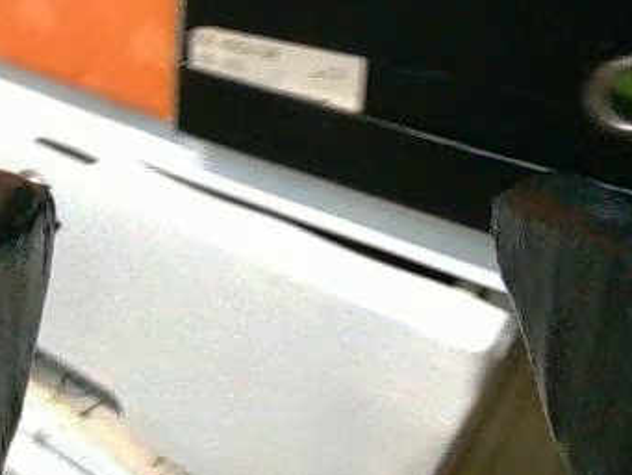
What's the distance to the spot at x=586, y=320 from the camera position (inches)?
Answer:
3.3 inches
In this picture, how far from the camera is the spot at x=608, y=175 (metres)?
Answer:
0.257 metres
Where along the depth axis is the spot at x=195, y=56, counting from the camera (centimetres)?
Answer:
30.1 centimetres
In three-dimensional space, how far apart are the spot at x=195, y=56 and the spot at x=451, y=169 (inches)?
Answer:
4.4 inches
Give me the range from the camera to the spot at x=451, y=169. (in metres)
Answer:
0.280 metres
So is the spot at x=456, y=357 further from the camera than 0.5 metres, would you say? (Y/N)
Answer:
N
